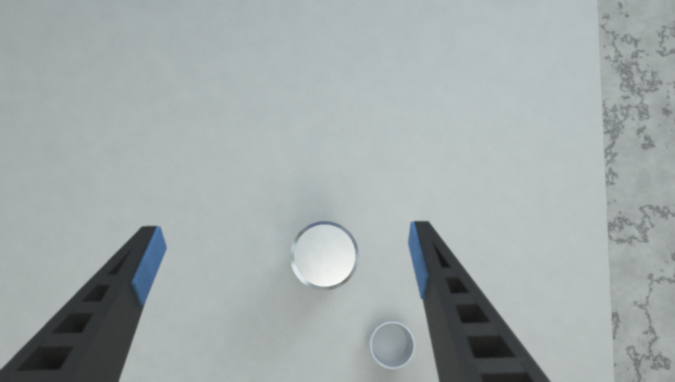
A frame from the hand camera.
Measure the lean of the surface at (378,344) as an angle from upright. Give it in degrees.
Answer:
roughly 90 deg
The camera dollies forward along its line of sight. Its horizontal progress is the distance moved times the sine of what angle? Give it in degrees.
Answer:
roughly 11 deg
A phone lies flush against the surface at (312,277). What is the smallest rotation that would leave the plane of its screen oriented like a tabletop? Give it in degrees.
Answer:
roughly 0 deg
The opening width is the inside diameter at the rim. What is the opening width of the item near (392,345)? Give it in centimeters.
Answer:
roughly 4.7 cm
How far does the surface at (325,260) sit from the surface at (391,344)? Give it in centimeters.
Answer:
roughly 17.1 cm
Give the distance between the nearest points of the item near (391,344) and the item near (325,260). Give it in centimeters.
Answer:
roughly 6.4 cm
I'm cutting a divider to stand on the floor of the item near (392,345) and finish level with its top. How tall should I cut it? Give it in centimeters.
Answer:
roughly 2.8 cm
